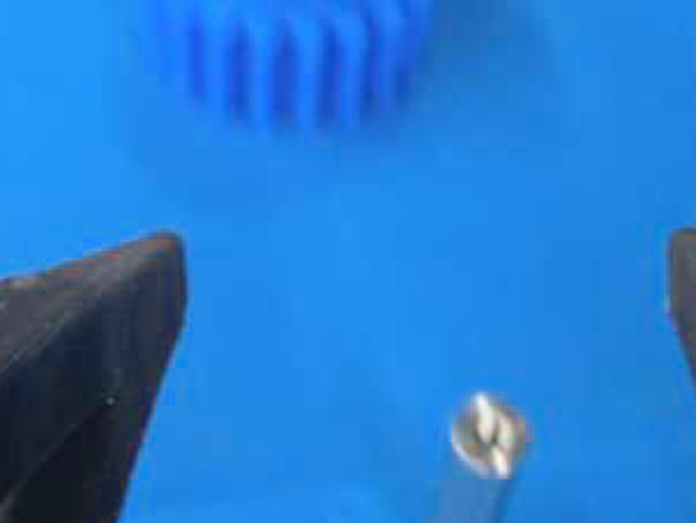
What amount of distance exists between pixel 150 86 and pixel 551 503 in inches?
4.91

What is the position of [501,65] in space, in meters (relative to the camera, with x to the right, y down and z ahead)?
(0.034, -0.043, 0.329)

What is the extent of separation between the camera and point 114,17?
1.092ft

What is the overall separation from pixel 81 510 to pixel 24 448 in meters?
0.025

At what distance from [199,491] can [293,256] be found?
0.053 meters

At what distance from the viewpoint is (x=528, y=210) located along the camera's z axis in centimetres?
30.5

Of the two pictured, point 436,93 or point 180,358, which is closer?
point 180,358

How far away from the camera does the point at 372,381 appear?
0.280 metres

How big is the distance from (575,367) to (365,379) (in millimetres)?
40

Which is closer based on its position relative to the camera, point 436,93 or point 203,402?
point 203,402

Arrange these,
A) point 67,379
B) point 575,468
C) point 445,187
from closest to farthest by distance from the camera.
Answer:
1. point 67,379
2. point 575,468
3. point 445,187

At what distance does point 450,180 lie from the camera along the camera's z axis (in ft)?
1.014

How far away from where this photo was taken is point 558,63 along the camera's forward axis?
0.330 m

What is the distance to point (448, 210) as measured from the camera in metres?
0.304

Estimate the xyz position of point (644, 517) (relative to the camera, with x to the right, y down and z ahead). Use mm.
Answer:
(53, 46, 266)

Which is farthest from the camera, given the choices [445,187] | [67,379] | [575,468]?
[445,187]

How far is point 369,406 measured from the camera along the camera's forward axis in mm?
277

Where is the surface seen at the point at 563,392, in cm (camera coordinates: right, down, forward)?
(4.0, 2.5, 28.0)

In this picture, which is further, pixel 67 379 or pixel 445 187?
pixel 445 187

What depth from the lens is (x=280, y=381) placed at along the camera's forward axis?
0.279 metres

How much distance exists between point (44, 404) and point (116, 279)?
2.1cm

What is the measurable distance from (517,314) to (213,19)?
0.083m

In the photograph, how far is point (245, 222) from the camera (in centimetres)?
30.0
